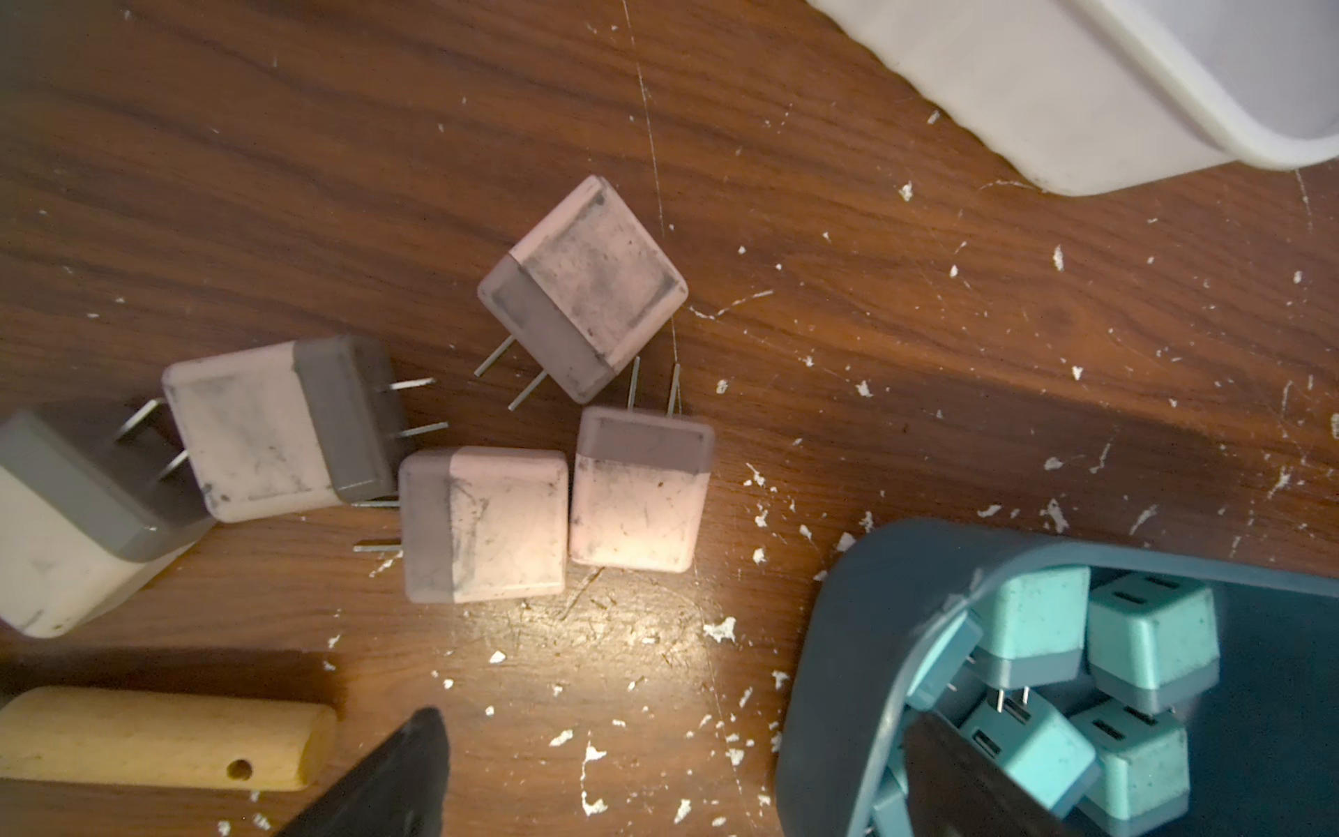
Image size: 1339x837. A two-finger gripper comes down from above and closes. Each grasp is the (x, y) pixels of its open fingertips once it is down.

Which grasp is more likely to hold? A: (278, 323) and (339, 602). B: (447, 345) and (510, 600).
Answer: B

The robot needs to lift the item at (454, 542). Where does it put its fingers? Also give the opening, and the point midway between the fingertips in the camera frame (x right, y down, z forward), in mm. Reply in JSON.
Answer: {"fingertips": [[444, 329], [520, 610]], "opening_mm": 88, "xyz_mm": [-58, 11, 148]}

